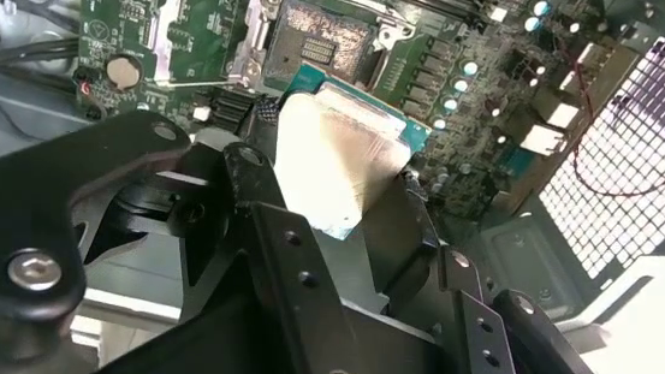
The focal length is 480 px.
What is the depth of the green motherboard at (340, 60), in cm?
29.3
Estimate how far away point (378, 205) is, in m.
0.15
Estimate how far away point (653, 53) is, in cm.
25.1
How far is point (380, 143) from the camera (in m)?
0.14
